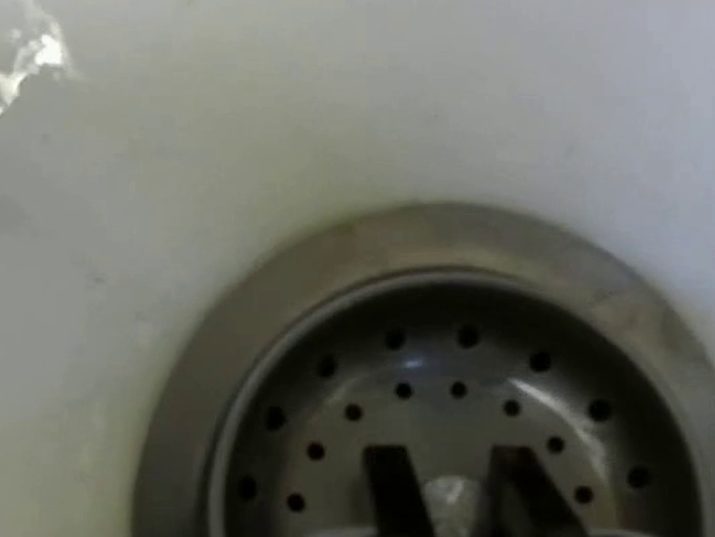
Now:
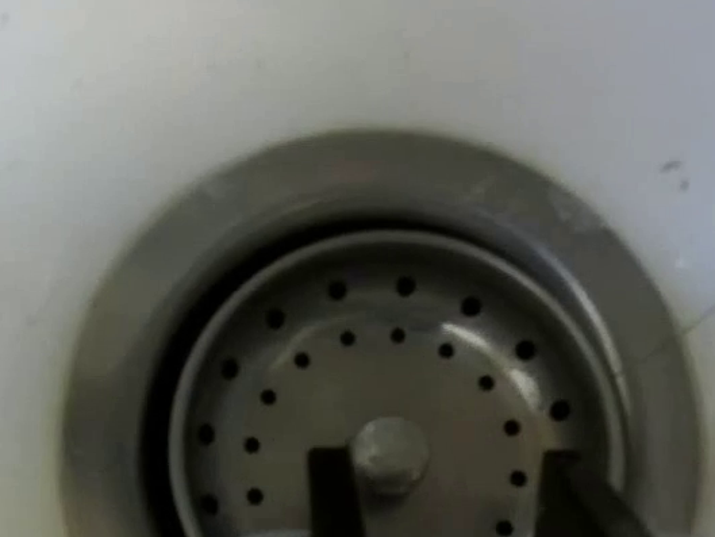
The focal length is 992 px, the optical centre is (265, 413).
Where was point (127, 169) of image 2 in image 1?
[277, 186]
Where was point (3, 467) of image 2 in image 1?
[76, 463]
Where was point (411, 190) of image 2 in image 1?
[545, 279]
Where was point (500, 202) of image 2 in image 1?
[624, 312]
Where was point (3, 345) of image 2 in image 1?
[106, 333]
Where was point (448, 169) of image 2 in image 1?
[583, 268]
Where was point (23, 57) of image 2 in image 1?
[198, 44]
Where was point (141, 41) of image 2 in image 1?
[320, 62]
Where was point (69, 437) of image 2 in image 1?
[153, 447]
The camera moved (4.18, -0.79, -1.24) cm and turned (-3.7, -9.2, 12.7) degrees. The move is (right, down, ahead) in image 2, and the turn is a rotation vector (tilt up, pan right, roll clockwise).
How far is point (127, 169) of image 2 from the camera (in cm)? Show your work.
In image 1: (277, 186)
Lens distortion: small
Corrected for the turn = (277, 186) rotated by (3.7, 9.2, -12.7) degrees = (379, 100)
Disparity in x = 379 − 127 = 252 px
Pixels from centre = 379 − 265 = 114 px
Depth = (focal length × move right − pixels from centre × move ahead) / disparity = (992 × 4.18 − 114 × (-1.24)) / 252 = (4146.56 − (-141.36)) / 252 = 4287.92 / 252 = 17.0 cm
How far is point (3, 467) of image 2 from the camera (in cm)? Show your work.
In image 1: (76, 463)
Lens distortion: small
Corrected for the turn = (76, 463) rotated by (3.7, 9.2, -12.7) degrees = (245, 421)
Disparity in x = 245 − 3 = 242 px
Pixels from centre = 245 − 265 = -20 px
Depth = (focal length × move right − pixels from centre × move ahead) / disparity = (992 × 4.18 − (-20) × (-1.24)) / 242 = (4146.56 − 24.8) / 242 = 4121.76 / 242 = 17.0 cm
